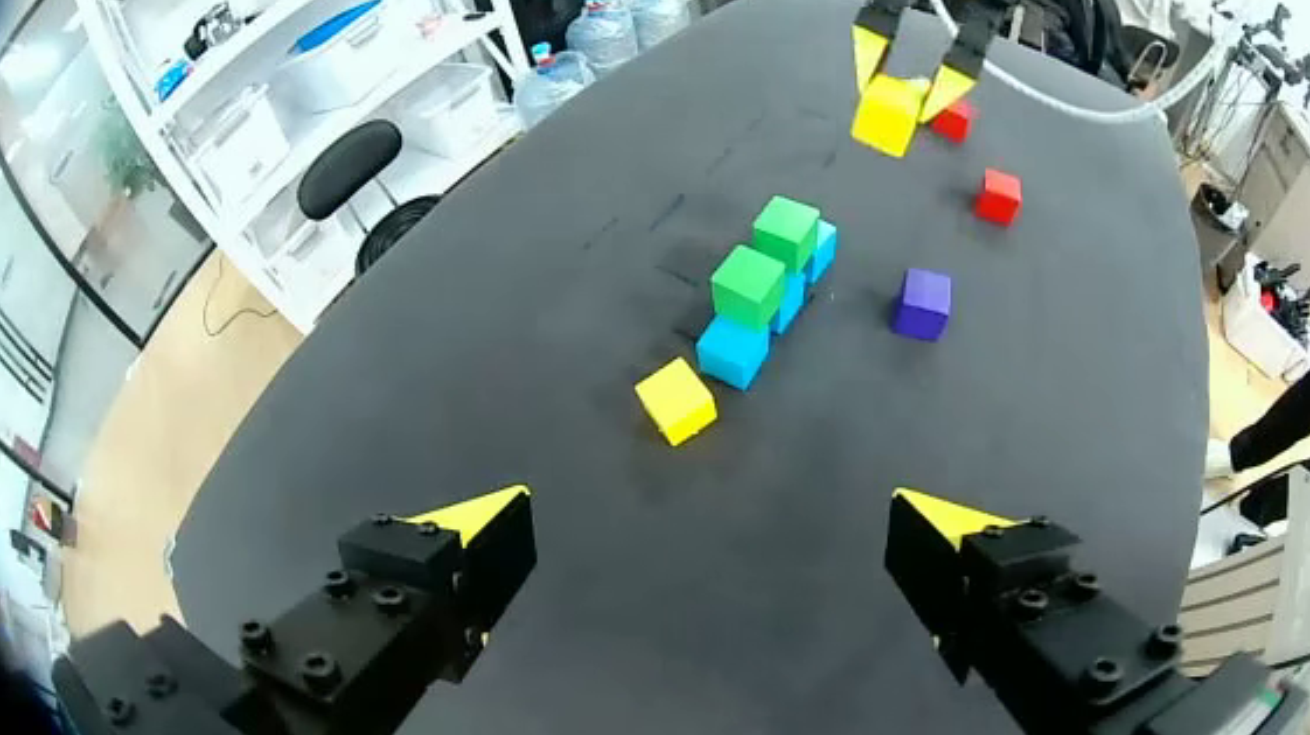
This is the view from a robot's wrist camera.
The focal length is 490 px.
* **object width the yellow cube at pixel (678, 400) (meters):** 0.032
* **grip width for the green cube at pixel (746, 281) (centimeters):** 3.5
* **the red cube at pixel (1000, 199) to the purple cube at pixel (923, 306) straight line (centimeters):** 14.2
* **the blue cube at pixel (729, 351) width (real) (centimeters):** 3.6
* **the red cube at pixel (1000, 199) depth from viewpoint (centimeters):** 32.3
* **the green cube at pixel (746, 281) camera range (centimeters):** 25.2
